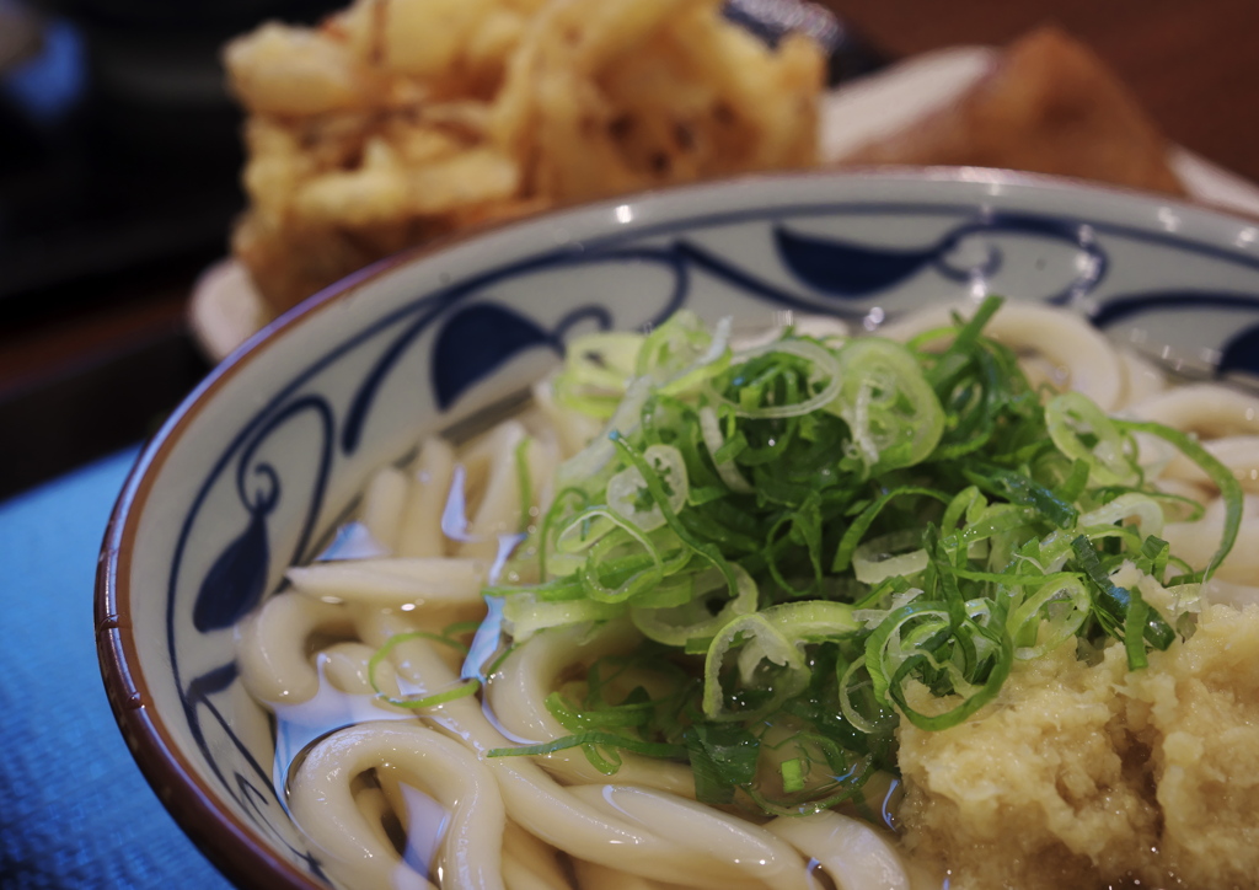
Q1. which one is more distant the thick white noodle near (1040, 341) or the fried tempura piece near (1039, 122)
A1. The fried tempura piece.

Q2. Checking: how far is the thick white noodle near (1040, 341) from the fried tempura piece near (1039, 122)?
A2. The distance is about 10.5 centimetres.

